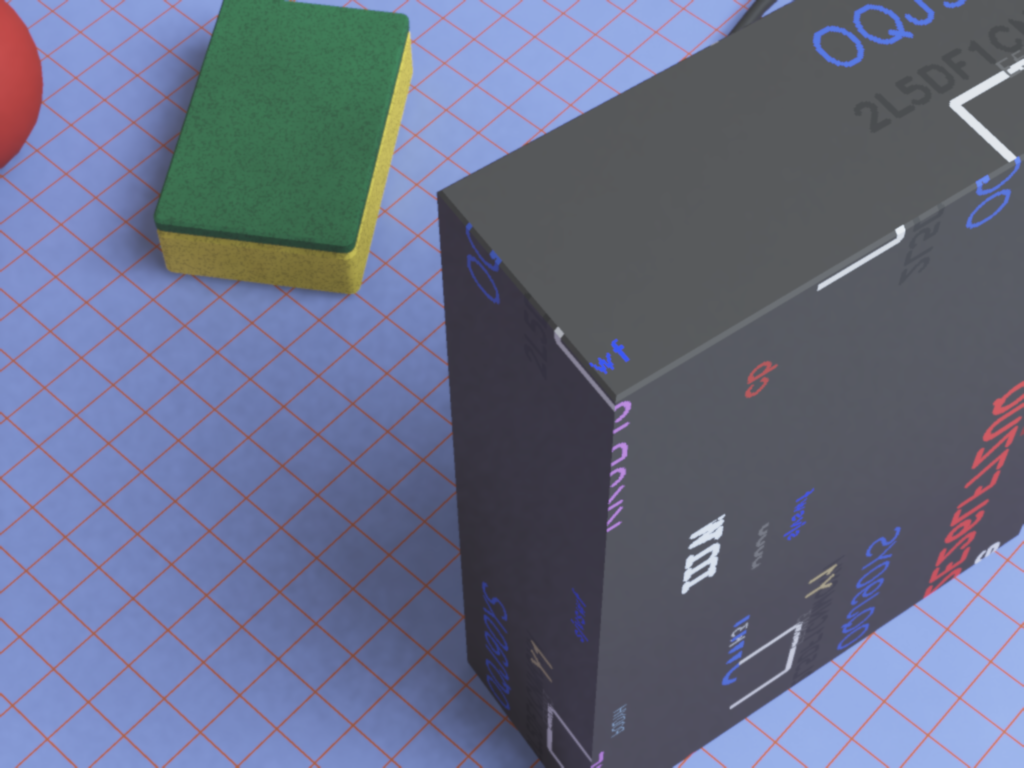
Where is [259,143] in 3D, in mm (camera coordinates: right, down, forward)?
(-81, -77, 628)

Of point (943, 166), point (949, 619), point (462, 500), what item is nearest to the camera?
point (943, 166)

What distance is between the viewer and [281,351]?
0.62 metres

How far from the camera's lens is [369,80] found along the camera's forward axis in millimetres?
642

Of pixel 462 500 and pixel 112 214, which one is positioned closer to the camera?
pixel 462 500

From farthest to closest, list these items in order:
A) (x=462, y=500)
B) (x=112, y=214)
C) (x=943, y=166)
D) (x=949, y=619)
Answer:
1. (x=112, y=214)
2. (x=949, y=619)
3. (x=462, y=500)
4. (x=943, y=166)

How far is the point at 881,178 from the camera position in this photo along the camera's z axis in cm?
37.9

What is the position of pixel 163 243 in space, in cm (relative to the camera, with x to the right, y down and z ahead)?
(-11.0, -4.5, 62.1)

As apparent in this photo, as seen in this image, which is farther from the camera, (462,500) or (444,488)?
(444,488)

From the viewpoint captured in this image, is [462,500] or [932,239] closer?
[932,239]

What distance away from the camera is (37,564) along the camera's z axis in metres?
0.58

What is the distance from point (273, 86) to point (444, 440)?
5.29 inches

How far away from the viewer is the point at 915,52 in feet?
1.30

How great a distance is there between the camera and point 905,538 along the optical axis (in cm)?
51.6

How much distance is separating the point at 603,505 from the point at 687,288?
4.9 cm

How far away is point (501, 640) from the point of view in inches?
20.19

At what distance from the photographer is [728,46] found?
1.306 ft

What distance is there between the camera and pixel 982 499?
1.745 feet

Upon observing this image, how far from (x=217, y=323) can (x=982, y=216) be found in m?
0.30

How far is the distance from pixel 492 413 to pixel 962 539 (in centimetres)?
18.7

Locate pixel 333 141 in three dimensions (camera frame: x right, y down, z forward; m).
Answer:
(-0.057, -0.078, 0.628)

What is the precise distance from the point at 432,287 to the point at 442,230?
0.24 m

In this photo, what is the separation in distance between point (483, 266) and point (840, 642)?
221mm
